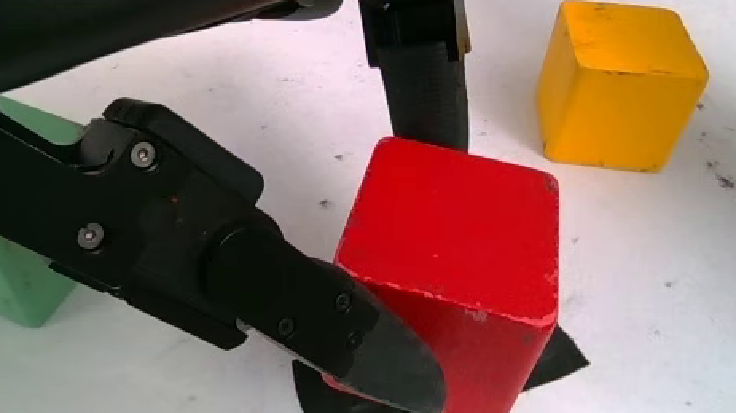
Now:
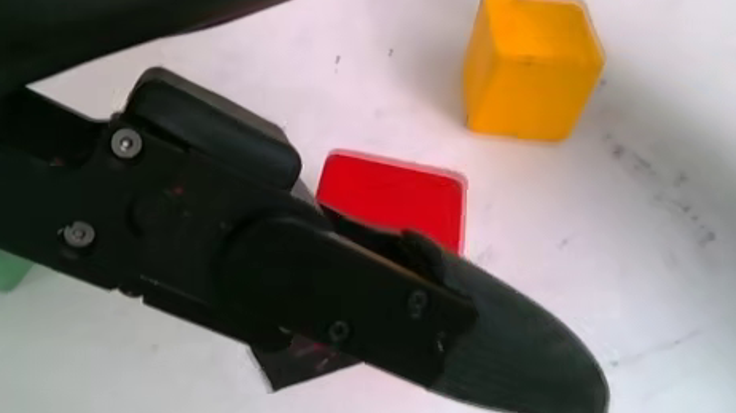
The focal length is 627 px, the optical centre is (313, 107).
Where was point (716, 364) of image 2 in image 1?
out of view
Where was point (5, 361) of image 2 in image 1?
[28, 404]
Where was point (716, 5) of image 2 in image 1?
out of view
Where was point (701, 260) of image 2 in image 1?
out of view
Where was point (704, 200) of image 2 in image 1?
out of view
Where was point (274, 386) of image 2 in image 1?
out of view
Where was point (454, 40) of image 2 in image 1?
[527, 63]
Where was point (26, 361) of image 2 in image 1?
[50, 405]
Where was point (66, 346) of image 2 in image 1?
[94, 390]
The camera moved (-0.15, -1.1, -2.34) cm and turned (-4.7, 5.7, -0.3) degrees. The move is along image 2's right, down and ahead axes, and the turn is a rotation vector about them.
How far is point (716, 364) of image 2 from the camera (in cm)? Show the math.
Match in image 1: out of view, so can't triangulate
Depth ≈ 21.6 cm
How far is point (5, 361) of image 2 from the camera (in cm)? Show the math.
Match in image 1: (28, 404)
Lens distortion: small
Corrected for the turn = (28, 404) rotated by (4.7, -5.7, 0.3) degrees = (-41, 355)
Disparity in x = -41 − 5 = -46 px
Pixels from centre = -41 − 313 = -354 px
Depth = (focal length × move right − pixels from centre × move ahead) ÷ disparity = (627 × (-0.15) − (-354) × (-2.34)) ÷ (-46) = (-94.05 − 828.36) ÷ (-46) = -922.41 ÷ (-46) = 20.1 cm
